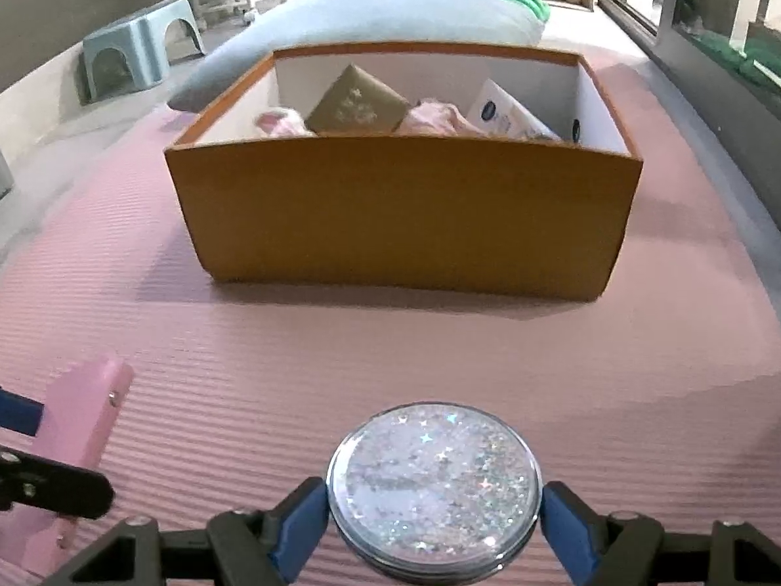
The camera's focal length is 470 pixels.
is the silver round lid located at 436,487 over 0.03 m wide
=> Yep
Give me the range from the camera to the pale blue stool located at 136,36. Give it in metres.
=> 0.571 m
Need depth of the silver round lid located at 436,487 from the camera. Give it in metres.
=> 0.116 m
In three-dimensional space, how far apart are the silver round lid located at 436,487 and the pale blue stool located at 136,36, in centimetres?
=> 93.8 cm
